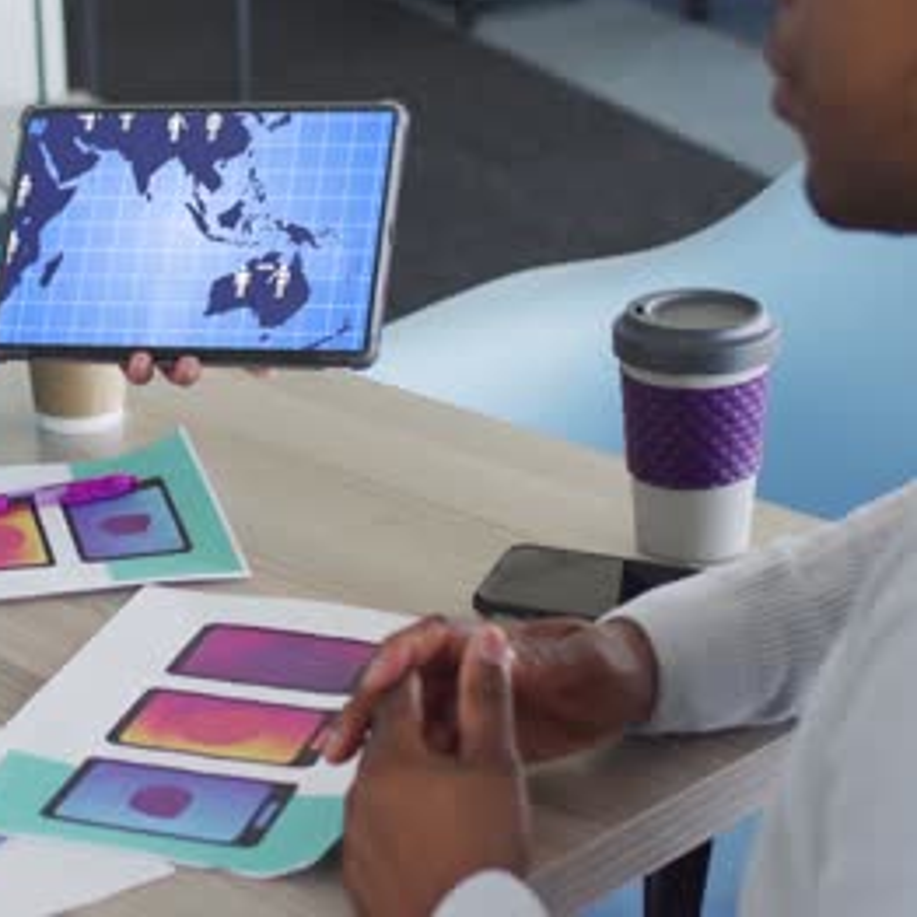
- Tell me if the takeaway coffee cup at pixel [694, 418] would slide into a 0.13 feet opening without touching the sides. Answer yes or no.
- no
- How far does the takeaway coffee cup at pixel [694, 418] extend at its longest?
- around 0.5 feet
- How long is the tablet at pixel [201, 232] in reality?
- around 0.8 feet
